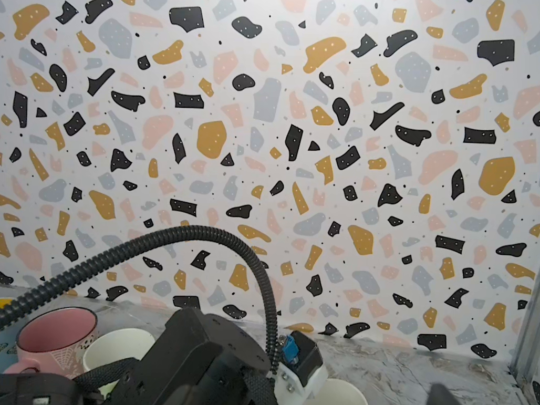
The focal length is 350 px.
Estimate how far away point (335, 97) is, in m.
0.602
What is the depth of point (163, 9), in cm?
58.6
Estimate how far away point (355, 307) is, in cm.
70.1
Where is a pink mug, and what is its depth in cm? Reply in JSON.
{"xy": [58, 334], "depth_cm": 49.2}
